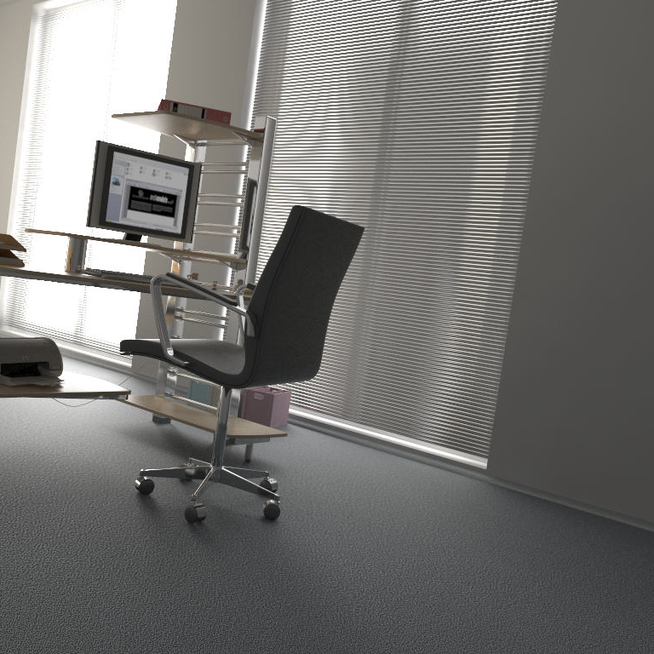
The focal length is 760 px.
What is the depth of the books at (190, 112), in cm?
353.4
